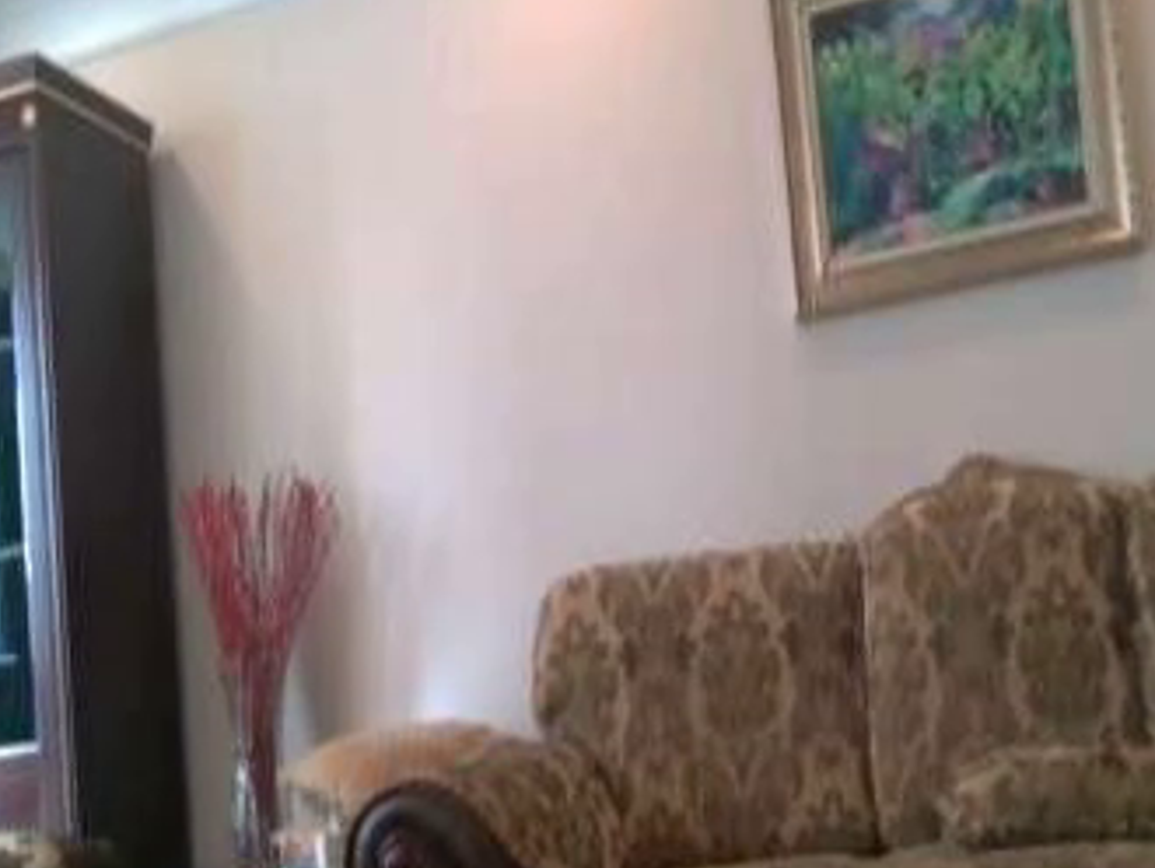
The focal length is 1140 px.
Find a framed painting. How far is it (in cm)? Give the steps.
Pixel: (953, 120)
Endpoints: (785, 119), (1123, 83)
Size in the image = sqrt((1123 - 785)^2 + (119 - 83)^2) = 340 px
Real size: about 78.1 cm
Distance = focal length * real size / size in the image = 1140 * 78.1 / 340 = 261.9 cm
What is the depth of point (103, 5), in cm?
328.5
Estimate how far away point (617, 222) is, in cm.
289.2
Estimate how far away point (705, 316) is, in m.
2.826
